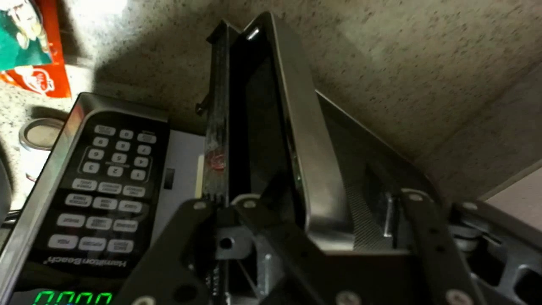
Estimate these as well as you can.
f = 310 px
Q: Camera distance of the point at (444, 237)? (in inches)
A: Roughly 3.7 in from the viewpoint.
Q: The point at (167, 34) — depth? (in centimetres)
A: I'd say 30.8 cm.
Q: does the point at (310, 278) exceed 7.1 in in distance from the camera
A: no
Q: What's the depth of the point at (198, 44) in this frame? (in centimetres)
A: The depth is 31.8 cm.
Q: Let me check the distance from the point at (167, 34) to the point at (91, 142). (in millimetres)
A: roughly 126 mm
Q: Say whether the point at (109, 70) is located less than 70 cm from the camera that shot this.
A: yes
